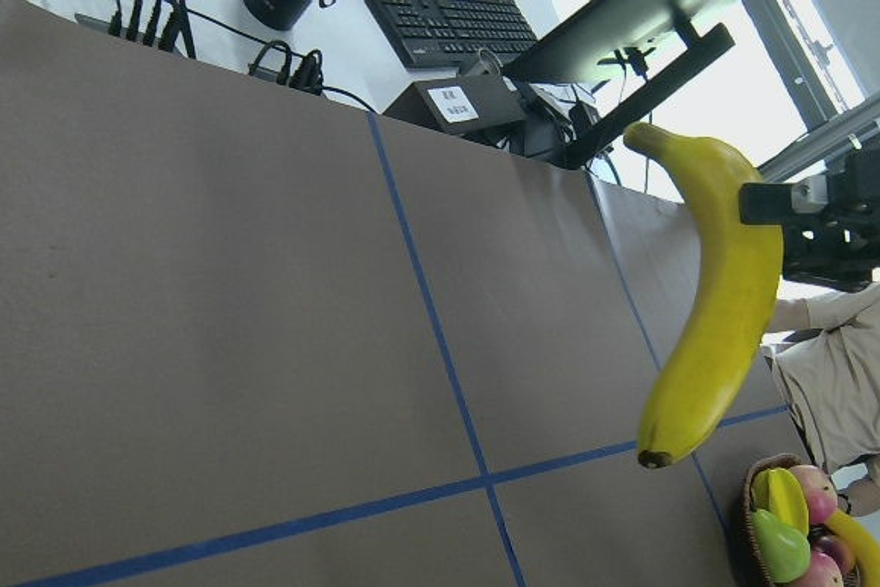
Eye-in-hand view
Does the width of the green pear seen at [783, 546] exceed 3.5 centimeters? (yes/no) Yes
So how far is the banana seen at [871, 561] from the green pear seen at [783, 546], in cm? About 20.6 centimeters
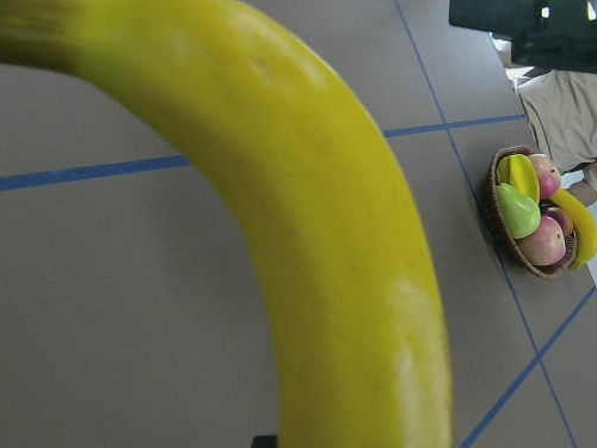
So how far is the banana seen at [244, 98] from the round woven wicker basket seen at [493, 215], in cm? About 84.2 centimeters
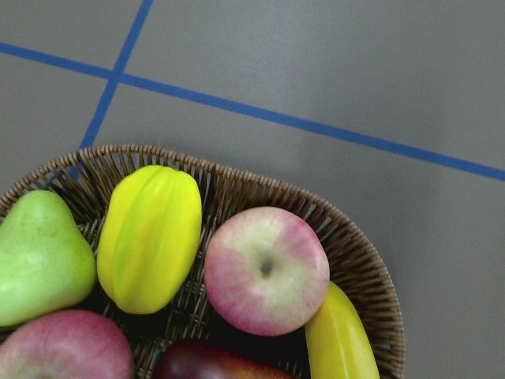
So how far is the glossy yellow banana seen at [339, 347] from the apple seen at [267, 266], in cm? About 6.6 centimeters
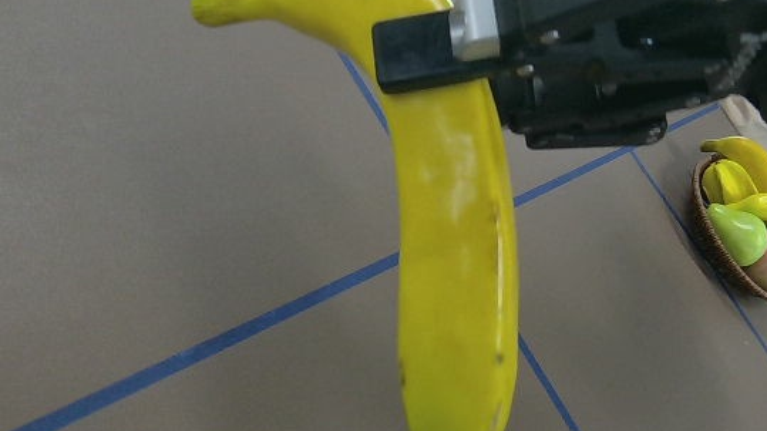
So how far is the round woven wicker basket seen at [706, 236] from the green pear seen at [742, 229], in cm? About 4.5 centimeters
